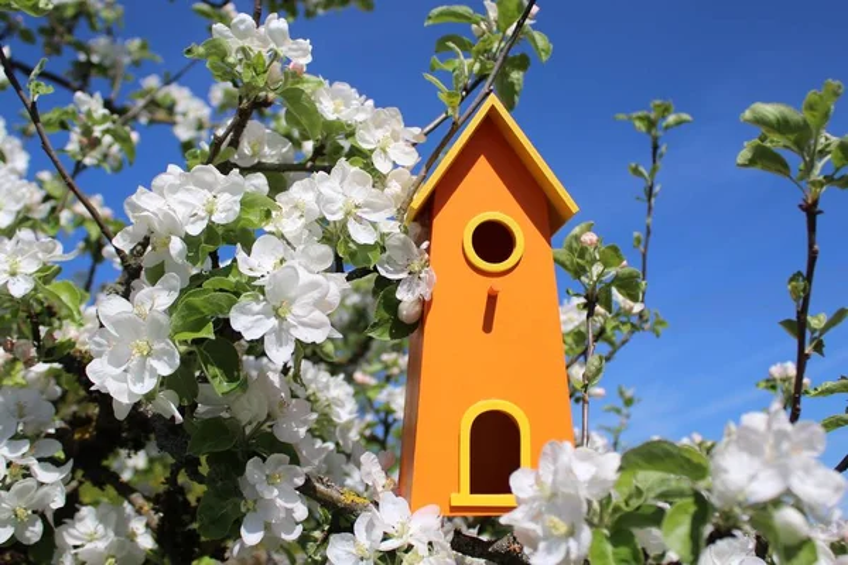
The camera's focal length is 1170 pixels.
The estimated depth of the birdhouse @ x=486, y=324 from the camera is 59.9 cm.
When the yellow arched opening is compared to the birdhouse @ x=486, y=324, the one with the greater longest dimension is the birdhouse.
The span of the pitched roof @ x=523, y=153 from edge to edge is 7.8 cm.
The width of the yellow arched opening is 3.5 cm.
